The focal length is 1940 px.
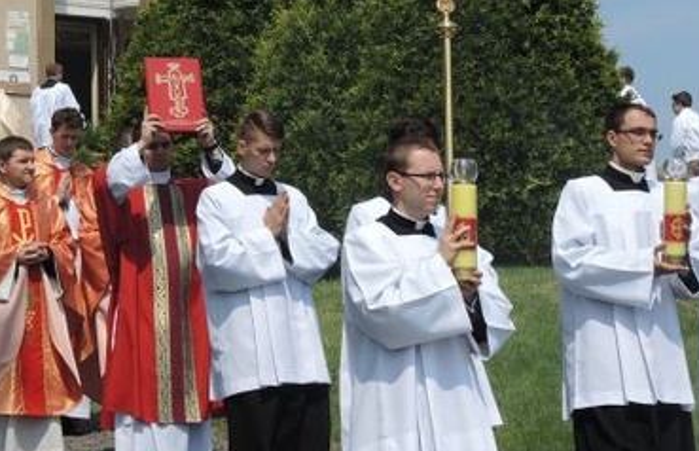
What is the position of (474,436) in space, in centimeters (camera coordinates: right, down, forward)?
(43, 73, 673)

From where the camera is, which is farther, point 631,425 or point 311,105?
point 311,105

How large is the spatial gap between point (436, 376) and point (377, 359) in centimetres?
22

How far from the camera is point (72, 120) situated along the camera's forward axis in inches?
462

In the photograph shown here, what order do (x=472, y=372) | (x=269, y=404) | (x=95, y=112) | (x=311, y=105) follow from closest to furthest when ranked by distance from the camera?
(x=472, y=372) < (x=269, y=404) < (x=311, y=105) < (x=95, y=112)

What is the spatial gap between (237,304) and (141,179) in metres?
1.11

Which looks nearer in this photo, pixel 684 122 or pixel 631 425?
pixel 631 425

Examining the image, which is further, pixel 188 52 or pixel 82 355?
pixel 188 52

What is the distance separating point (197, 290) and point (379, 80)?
9860 mm

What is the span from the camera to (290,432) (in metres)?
8.78

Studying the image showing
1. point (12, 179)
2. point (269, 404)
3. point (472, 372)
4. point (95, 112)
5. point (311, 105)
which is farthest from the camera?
point (95, 112)

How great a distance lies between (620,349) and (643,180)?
747 millimetres

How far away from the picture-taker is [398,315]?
6.62m

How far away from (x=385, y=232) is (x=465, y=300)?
0.38 metres

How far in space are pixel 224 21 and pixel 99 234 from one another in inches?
510

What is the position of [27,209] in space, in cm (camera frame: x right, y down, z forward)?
(-181, -9, 1086)

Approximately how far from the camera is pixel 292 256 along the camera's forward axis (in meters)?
8.82

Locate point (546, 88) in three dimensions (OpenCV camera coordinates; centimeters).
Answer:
(197, -138, 1971)

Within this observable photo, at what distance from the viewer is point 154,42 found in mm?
23939

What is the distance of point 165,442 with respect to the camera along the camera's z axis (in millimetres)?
9564

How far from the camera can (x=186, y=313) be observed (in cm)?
984

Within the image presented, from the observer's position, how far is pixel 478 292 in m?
6.88

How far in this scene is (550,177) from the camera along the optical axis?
19.3 meters
